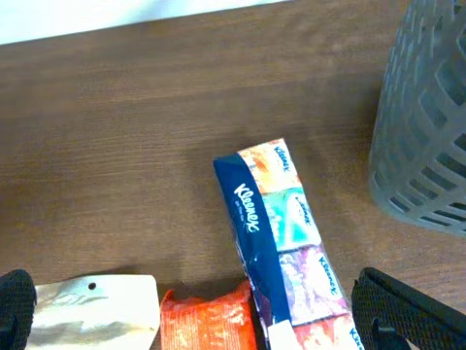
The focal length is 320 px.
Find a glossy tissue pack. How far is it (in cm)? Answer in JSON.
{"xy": [304, 310], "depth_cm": 24.0}
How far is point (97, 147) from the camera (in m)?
0.398
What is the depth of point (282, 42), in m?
0.427
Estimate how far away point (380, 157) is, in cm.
27.6
